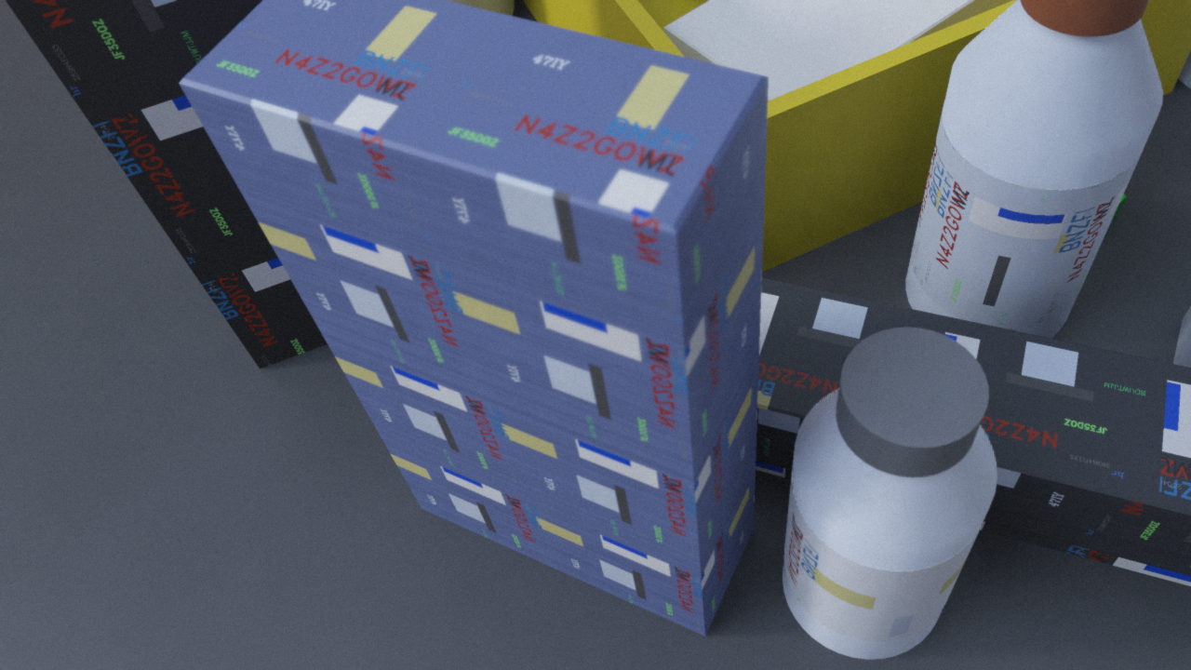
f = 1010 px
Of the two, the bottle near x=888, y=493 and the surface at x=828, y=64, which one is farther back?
The surface at x=828, y=64
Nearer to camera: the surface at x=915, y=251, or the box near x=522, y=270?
The box near x=522, y=270
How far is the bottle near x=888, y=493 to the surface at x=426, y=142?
4.9 inches
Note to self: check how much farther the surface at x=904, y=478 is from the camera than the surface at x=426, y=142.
1.9 inches
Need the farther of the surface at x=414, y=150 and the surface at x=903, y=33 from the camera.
The surface at x=903, y=33
